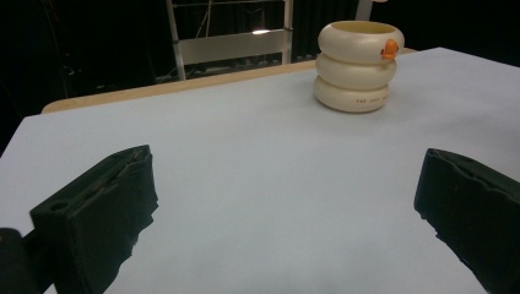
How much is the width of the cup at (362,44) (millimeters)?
Approximately 95 mm.
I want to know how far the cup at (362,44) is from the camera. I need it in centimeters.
Approximately 29.9 cm.
